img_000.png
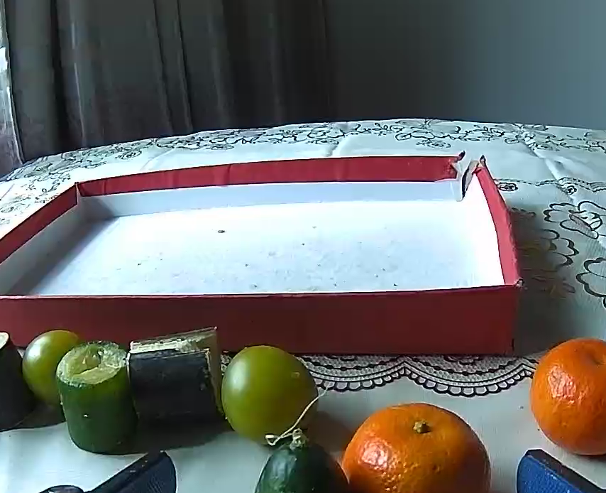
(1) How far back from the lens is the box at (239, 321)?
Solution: 22.4cm
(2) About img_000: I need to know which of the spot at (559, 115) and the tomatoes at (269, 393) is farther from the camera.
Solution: the spot at (559, 115)
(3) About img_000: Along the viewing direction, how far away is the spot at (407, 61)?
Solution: 122.3cm
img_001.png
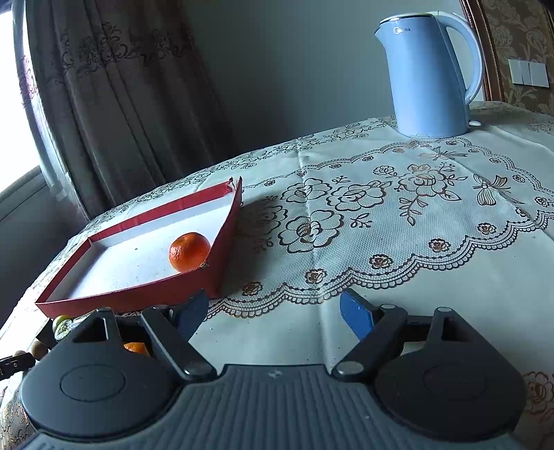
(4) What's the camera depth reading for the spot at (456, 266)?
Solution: 15.4cm
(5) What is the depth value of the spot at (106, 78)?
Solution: 70.8cm
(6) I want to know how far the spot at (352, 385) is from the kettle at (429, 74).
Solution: 46.2cm
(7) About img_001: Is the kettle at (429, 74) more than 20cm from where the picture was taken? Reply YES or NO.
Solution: YES
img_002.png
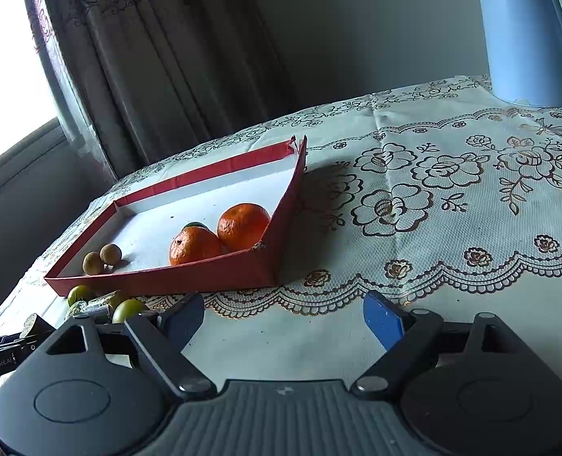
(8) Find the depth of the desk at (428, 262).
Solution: 16.7cm
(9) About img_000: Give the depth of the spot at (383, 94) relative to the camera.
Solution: 128.9cm
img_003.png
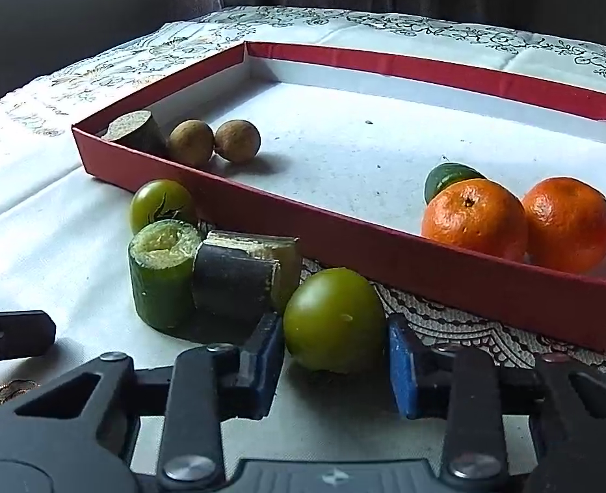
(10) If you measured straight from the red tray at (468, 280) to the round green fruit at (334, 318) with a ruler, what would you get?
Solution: 6.3cm
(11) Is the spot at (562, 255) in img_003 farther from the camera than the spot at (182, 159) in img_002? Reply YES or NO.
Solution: NO
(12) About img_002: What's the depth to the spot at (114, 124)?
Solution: 75.4cm
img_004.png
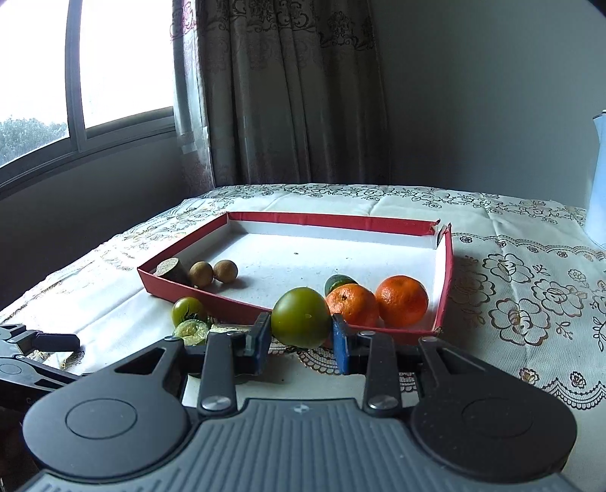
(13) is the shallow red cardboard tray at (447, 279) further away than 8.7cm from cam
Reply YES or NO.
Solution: YES
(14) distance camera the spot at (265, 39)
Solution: 74.4cm
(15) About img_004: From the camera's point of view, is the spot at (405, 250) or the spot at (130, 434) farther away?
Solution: the spot at (405, 250)
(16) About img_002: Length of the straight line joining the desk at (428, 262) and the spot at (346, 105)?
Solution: 44.0cm
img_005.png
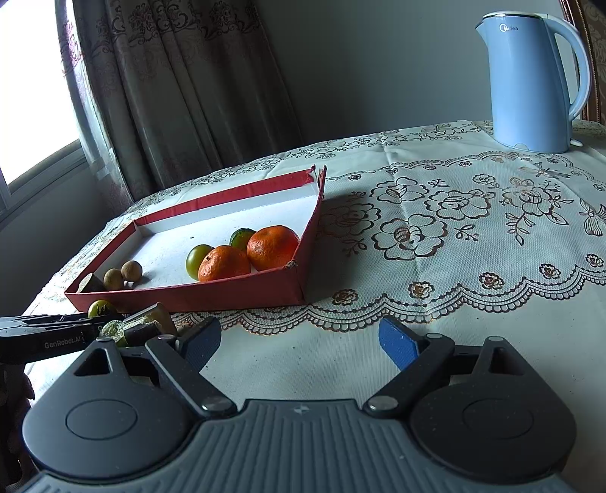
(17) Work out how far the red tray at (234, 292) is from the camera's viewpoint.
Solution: 19.7cm
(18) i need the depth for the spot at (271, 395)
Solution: 14.5cm
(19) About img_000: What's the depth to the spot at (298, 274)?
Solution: 30.2cm
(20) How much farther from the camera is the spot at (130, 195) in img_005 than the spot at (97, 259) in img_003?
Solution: 51.7cm
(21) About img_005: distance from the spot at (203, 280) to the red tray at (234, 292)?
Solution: 3.1cm
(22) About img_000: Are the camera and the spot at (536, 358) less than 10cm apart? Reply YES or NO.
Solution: NO
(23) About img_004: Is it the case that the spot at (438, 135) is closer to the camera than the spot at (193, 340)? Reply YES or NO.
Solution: NO
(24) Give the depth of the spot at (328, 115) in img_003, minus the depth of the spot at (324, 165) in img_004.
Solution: -68.7cm
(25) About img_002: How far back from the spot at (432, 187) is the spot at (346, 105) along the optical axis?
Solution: 30.1cm
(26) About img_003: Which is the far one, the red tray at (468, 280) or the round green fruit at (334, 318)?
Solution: the red tray
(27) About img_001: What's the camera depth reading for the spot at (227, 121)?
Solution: 125.7cm
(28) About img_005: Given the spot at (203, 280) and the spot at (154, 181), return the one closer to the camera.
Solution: the spot at (203, 280)
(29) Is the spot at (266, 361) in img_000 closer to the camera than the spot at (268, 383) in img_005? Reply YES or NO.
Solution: NO
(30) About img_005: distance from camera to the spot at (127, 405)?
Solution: 4.9cm
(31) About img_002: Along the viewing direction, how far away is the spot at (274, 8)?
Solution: 102.9cm
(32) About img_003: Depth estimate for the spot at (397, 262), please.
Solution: 18.1cm
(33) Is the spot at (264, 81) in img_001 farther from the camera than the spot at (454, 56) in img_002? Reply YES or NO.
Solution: YES
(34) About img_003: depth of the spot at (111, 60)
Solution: 54.0cm
